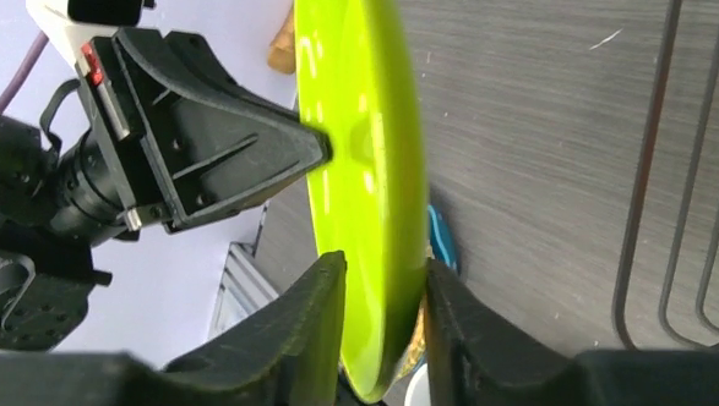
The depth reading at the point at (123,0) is 28.9 cm.
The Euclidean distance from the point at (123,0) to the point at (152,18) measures 42.8 cm.
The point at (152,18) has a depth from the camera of 67.7 cm.
